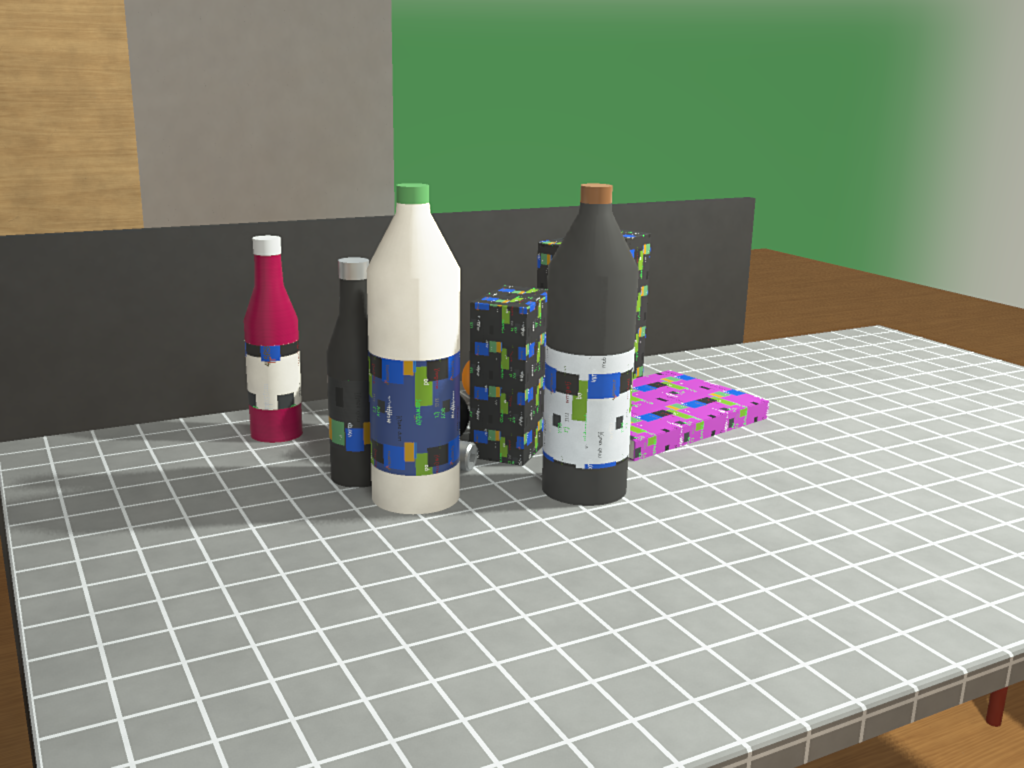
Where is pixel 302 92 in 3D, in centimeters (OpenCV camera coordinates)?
(-114.6, -159.5, 562.1)

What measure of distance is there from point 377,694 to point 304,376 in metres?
1.041

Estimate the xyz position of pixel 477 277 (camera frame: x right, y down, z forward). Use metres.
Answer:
(-0.060, -0.186, 1.797)

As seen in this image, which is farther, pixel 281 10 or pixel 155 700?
pixel 281 10

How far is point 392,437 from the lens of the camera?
979mm

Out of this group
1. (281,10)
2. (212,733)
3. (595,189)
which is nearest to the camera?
(212,733)

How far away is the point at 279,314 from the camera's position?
1143 mm

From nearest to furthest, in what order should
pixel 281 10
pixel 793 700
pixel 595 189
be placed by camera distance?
pixel 793 700
pixel 595 189
pixel 281 10

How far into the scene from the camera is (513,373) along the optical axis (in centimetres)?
109.7

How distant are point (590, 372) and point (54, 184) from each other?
1525mm

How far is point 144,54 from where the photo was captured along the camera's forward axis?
15.177ft

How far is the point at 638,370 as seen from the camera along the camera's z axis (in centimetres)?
140.7

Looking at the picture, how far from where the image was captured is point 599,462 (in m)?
1.012

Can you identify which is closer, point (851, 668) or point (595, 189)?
point (851, 668)

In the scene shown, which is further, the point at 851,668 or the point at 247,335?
the point at 247,335

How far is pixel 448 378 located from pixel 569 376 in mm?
117

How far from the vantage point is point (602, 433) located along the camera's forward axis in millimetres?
1004

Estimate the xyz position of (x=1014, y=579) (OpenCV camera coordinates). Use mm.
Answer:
(436, 170, 891)

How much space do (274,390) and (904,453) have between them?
2.376ft

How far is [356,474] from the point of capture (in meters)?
1.054

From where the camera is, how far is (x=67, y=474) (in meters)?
1.078

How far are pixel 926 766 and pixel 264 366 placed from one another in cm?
144.1

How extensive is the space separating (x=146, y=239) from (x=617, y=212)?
83.2 centimetres
